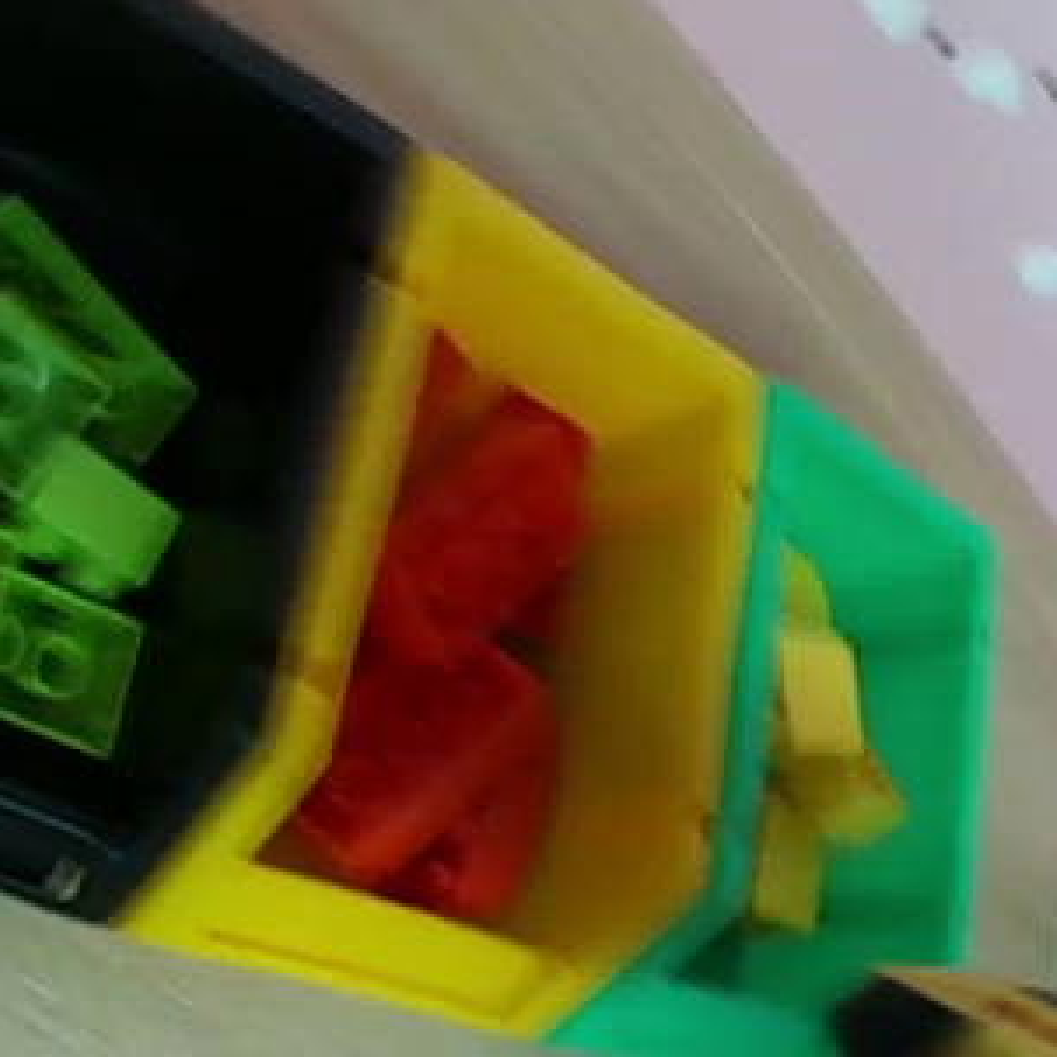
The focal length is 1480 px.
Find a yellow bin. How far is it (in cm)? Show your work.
Location: (663, 400)
Endpoints: (375, 997), (643, 297)
Apparent size = √((643 - 375)² + (997 - 297)²) = 750 px
Real size ≈ 18.2 cm
Distance = focal length · real size / apparent size = 1480 · 18.2 / 750 = 35.9 cm
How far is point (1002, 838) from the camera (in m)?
0.552
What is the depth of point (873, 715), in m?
0.448
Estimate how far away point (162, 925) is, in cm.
28.6
